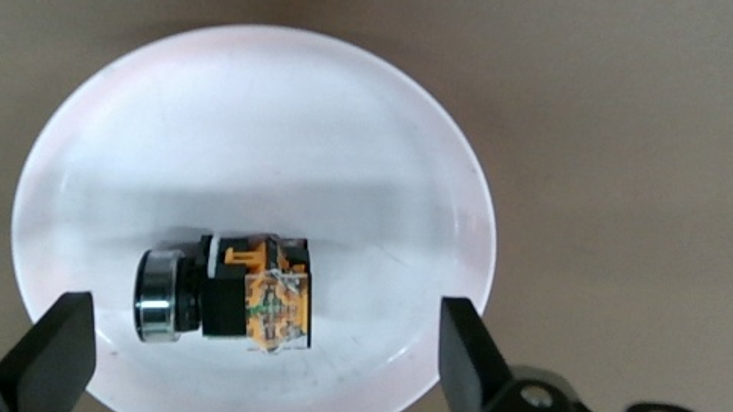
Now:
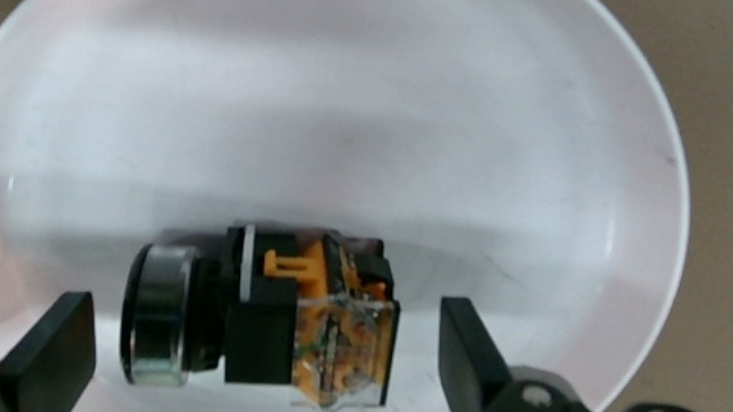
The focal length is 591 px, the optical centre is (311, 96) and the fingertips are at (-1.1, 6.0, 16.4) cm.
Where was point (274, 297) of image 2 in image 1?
[231, 275]
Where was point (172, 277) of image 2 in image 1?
[165, 269]
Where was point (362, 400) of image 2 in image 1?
[295, 344]
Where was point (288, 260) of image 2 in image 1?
[241, 254]
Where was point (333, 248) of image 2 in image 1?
[272, 245]
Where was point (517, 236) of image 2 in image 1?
[395, 230]
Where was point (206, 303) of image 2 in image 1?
[187, 283]
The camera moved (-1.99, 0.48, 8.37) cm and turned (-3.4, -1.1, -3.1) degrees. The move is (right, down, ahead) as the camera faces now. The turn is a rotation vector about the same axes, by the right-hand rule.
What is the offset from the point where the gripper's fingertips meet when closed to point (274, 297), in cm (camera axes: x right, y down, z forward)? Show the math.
In image 1: (231, 275)
Lens distortion: small
Corrected for the turn = (231, 275) rotated by (3.4, 1.1, 3.1) degrees = (235, 233)
Disparity in y = 233 − 297 = -64 px
Pixels from centre = 233 − 96 = 137 px
Depth = (focal length × move down − pixels from centre × move ahead) / disparity = (591 × 0.48 − 137 × 8.37) / (-64) = (283.68 − 1146.69) / (-64) = -863.01 / (-64) = 13.5 cm
Right of the camera = (x − centre x) × depth / focal length = (274 − 311) × 13.5 / 591 = -0.8 cm
Down from the camera = (y − centre y) × depth / focal length = (297 − 96) × 13.5 / 591 = 4.6 cm
Offset = (right, down, depth) − fingertips = (-0.8, 4.6, 13.5) − (-1.1, 6.0, 16.4) = (0.3, -1.4, -2.9) cm
Would the fingertips close on that exact spot? maybe
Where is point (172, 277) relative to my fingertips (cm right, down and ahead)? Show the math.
In image 1: (165, 269)
Lens distortion: small
Corrected for the turn = (165, 269) rotated by (3.4, 1.1, 3.1) degrees = (171, 223)
Disparity in y = 223 − 277 = -54 px
Pixels from centre = 223 − 96 = 127 px
Depth = (focal length × move down − pixels from centre × move ahead) / disparity = (591 × 0.48 − 127 × 8.37) / (-54) = (283.68 − 1062.99) / (-54) = -779.31 / (-54) = 14.4 cm
Right of the camera = (x − centre x) × depth / focal length = (172 − 311) × 14.4 / 591 = -3.4 cm
Down from the camera = (y − centre y) × depth / focal length = (277 − 96) × 14.4 / 591 = 4.4 cm
Offset = (right, down, depth) − fingertips = (-3.4, 4.4, 14.4) − (-1.1, 6.0, 16.4) = (-2.3, -1.6, -2.0) cm
Would the fingertips close on that exact spot? maybe
